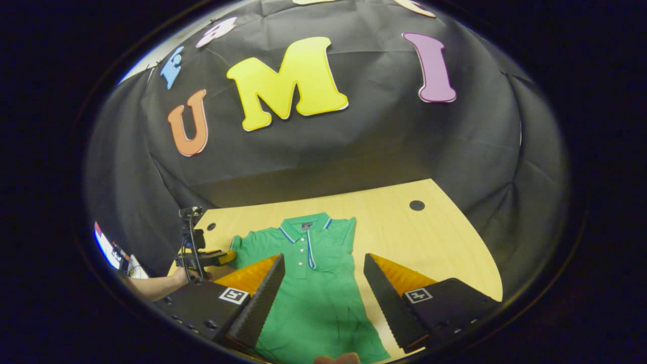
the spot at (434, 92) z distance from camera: 31.5 cm
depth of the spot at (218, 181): 57.7 cm
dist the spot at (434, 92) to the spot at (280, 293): 75.4 cm
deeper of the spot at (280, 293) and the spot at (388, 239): the spot at (388, 239)
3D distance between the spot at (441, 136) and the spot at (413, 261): 45.9 cm
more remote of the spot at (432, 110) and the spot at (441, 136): the spot at (441, 136)
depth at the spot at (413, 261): 32.5 cm
